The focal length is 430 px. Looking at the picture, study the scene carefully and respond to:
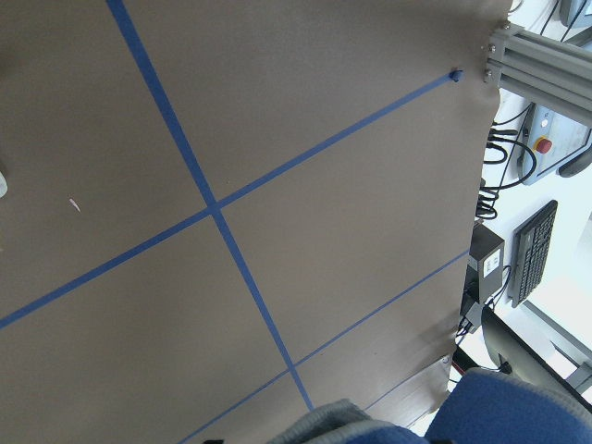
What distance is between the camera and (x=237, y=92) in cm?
37.7

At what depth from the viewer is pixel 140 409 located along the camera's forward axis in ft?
1.868

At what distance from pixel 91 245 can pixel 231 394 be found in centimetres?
38.4

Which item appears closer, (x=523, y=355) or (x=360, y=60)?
(x=360, y=60)

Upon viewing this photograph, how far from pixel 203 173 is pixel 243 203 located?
64 mm

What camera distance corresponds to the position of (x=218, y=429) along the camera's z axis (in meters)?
0.716

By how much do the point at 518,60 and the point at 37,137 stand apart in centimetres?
48.4

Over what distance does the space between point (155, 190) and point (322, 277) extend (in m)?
0.299

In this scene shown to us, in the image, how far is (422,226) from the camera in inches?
26.62

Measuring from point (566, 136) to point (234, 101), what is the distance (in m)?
0.830

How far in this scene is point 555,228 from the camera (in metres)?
1.293

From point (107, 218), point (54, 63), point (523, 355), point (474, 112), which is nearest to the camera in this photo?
point (54, 63)

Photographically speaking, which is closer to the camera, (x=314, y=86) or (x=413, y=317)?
(x=314, y=86)

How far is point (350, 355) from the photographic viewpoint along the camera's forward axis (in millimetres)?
817

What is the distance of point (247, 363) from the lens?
644mm

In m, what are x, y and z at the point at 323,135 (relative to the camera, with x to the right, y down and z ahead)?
(0.029, -0.095, 0.459)

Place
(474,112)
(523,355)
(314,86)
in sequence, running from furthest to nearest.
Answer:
(523,355) → (474,112) → (314,86)

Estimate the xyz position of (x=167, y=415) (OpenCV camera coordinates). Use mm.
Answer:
(-183, 272, 612)

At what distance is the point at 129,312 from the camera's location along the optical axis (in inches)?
18.08

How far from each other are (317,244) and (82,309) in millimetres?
282

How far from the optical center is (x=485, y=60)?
0.517m

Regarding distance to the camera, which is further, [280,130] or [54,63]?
[280,130]

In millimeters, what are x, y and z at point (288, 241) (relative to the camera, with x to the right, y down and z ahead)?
(-10, 21, 531)
